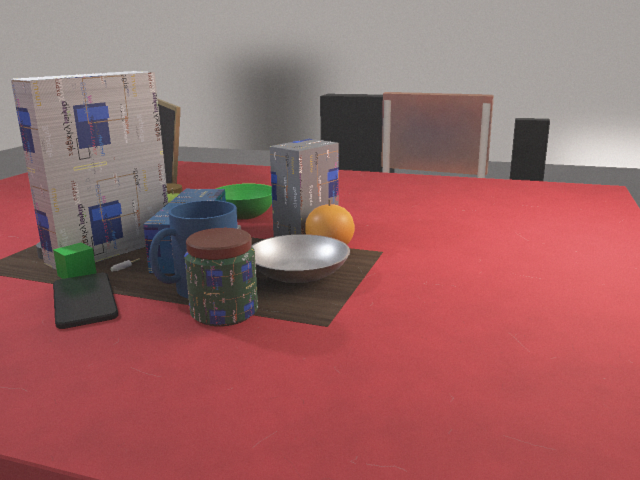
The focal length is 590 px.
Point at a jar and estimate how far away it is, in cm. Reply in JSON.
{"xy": [221, 276], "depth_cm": 67.3}
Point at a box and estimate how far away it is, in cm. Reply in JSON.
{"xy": [92, 159], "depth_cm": 86.6}
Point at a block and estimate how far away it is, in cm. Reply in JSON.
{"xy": [74, 260], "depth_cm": 83.1}
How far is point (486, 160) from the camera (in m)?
2.218
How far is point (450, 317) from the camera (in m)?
0.714
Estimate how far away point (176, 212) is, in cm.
79.2
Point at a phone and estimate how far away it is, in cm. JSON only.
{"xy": [83, 300], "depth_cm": 75.6}
